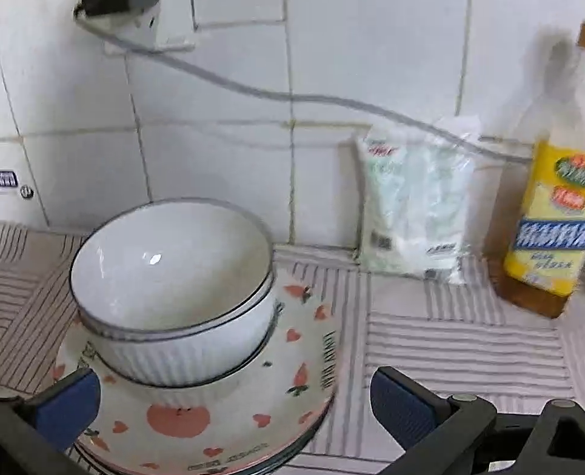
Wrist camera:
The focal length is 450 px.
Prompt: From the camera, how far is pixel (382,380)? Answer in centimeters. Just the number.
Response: 12.1

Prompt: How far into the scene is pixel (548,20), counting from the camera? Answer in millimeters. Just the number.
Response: 307

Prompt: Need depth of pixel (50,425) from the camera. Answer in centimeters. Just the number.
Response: 8.9

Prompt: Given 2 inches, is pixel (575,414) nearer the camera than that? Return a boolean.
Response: False

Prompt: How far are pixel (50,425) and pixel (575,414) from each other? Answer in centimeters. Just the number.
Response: 11.8

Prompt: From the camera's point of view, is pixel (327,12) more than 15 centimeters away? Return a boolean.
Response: True

